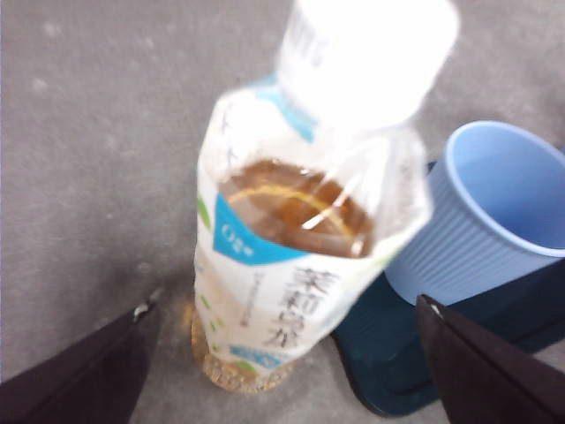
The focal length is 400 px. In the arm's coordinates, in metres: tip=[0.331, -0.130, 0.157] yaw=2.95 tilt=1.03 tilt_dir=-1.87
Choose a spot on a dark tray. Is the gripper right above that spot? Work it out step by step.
Dark tray: pixel (396, 352)
Spot straight below the gripper: (292, 309)
Offset right in the image ≈ 0.089 m
Offset up in the image ≈ 0.035 m (measured parallel to the ground, though from here the point appears below the landing spot)
Image right, in the arm's axes = (cos(yaw), sin(yaw)) = (cos(2.95), sin(2.95)) = (-0.982, 0.190)
Image up, in the arm's axes = (-sin(yaw), cos(yaw)) = (-0.190, -0.982)
Move = offset right × image right + offset up × image up = 0.089 × (-0.982, 0.190) + 0.035 × (-0.190, -0.982) = (-0.094, -0.017) m
Goal = tip + move = (0.331, -0.130) + (-0.094, -0.017) = (0.237, -0.147) m
Distance to move = √((-0.094)² + (-0.017)²) = 0.096 m
Lined up (within 0.02 m)? 0.096 ≥ 0.02, so no
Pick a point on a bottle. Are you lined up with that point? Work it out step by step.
Bottle: pixel (299, 239)
Spot straight below the gripper: (292, 309)
Offset right in the image ≈ -0.006 m
Offset up in the image ≈ -0.002 m
Image right, in the arm's axes = (cos(yaw), sin(yaw)) = (cos(2.95), sin(2.95)) = (-0.982, 0.190)
Image up, in the arm's axes = (-sin(yaw), cos(yaw)) = (-0.190, -0.982)
Move = offset right × image right + offset up × image up = -0.006 × (-0.982, 0.190) + (-0.002) × (-0.190, -0.982) = (0.006, 0.001) m
Goal = tip + move = (0.331, -0.130) + (0.006, 0.001) = (0.337, -0.129) m
Distance to move = √(0.006² + 0.001²) = 0.006 m
Lined up (within 0.02 m)? 0.006 < 0.02, so yes
